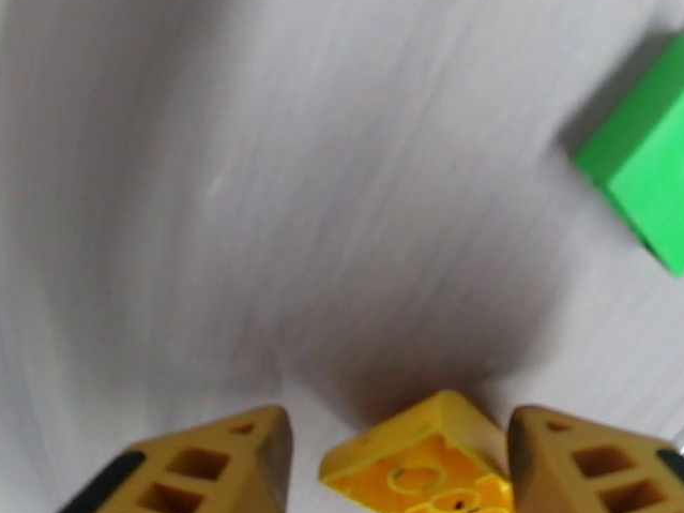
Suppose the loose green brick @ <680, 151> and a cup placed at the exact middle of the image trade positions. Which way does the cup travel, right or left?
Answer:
Right.
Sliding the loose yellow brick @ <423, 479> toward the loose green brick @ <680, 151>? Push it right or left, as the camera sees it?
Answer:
Right.
